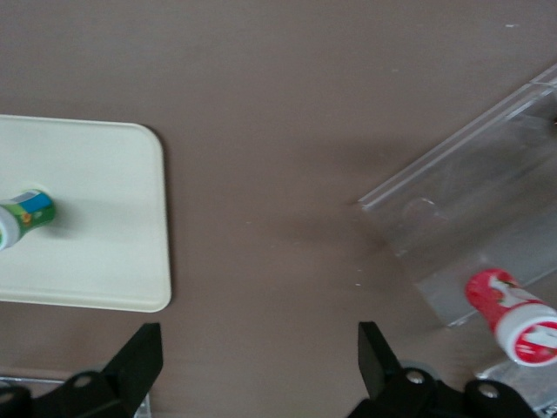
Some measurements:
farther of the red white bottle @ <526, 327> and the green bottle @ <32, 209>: the green bottle
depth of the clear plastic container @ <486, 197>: 415 millimeters
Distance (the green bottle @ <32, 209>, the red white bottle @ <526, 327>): 534 millimeters
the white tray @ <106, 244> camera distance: 458 millimeters
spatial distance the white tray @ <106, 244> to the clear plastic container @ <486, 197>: 501 millimeters
